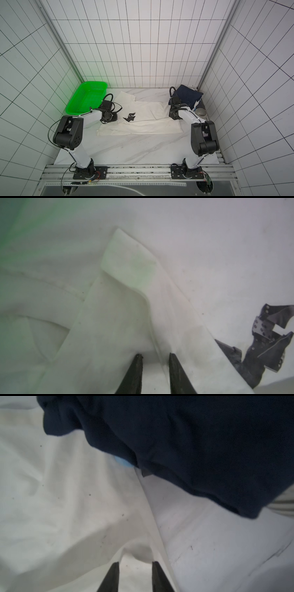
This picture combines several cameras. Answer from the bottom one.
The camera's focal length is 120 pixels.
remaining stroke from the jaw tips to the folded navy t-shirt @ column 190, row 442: 3.4 cm
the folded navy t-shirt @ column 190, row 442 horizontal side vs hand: right
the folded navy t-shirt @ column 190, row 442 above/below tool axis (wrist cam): 8.4 cm up
